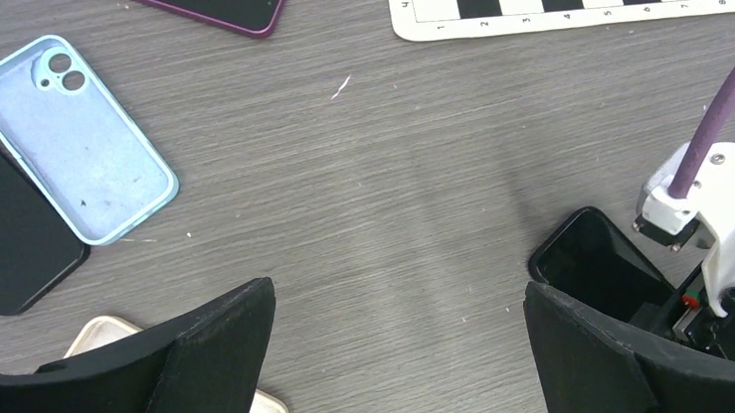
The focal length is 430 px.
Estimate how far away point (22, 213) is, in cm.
29.2
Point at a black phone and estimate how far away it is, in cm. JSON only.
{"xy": [35, 252], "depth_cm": 29.0}
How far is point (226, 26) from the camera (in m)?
0.329
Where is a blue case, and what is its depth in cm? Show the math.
Location: (76, 143)
Edge pixels: (28, 175), (118, 103)
Apparent size = sqrt((118 - 28)**2 + (175 - 103)**2) = 115 px
Actual size ~ 7.7 cm
Distance = focal length * actual size / apparent size = 430 * 7.7 / 115 = 28.8 cm
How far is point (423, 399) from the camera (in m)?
0.309
